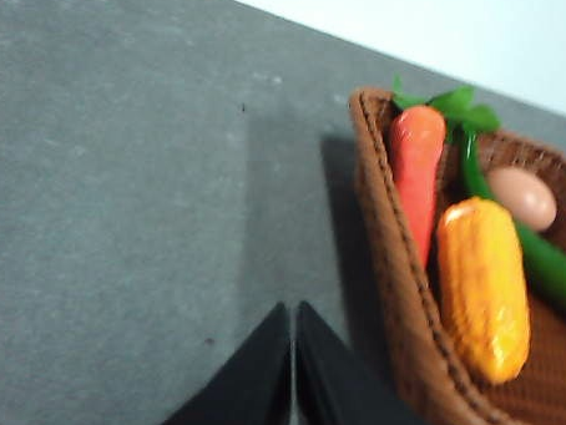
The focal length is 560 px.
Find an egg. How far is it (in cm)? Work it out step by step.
Location: (521, 197)
Edge pixels: (496, 167), (552, 223)
Size in pixels = √((552 - 496)² + (223 - 167)²) = 79 px
Physical size ≈ 5.8 cm
Depth = focal length × physical size / size in pixels = 560 × 5.8 / 79 = 41.1 cm
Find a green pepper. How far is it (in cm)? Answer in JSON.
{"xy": [559, 274], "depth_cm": 35.8}
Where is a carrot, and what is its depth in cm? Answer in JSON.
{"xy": [418, 175], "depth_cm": 37.1}
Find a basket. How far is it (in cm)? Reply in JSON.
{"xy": [397, 294], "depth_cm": 25.2}
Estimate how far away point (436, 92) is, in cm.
69.2
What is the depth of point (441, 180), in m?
0.451
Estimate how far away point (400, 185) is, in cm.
36.7
